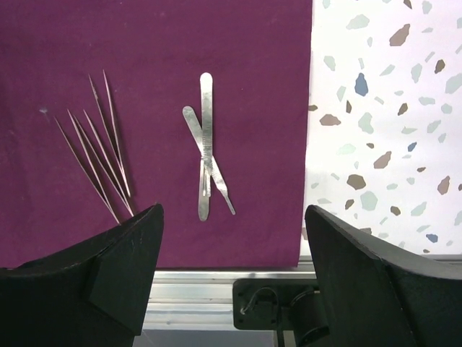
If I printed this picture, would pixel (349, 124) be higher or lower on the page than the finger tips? In the picture, pixel (349, 124) appears higher than the finger tips.
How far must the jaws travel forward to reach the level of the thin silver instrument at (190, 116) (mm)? Looks like 147 mm.
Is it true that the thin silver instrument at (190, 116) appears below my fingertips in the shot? No.
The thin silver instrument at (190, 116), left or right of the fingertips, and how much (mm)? Approximately 45 mm to the left.
